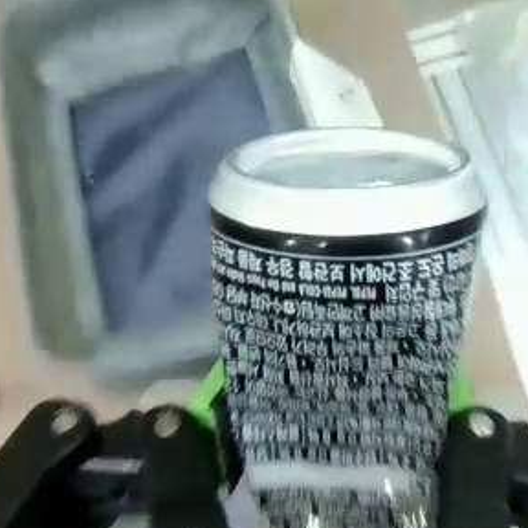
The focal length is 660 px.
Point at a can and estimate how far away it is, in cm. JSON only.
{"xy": [345, 228], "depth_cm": 9.0}
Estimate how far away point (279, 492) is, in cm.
10.6
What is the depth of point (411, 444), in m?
0.103
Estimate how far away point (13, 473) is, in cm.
8.8
